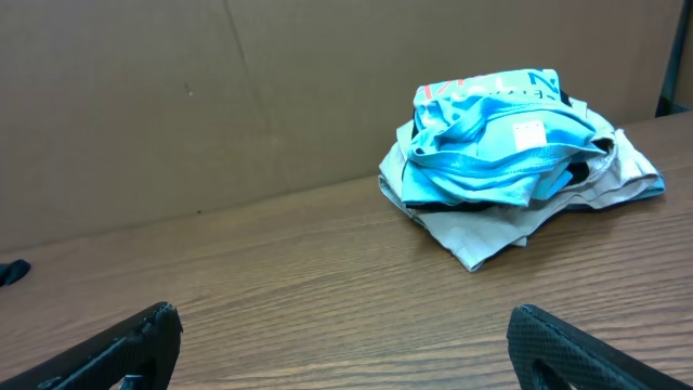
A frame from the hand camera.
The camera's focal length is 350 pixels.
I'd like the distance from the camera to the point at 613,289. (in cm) 30.1 centimeters
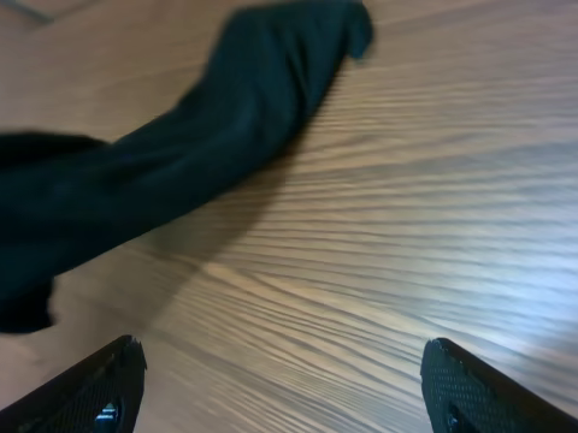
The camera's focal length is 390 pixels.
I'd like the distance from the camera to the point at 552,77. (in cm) 23.3 centimeters
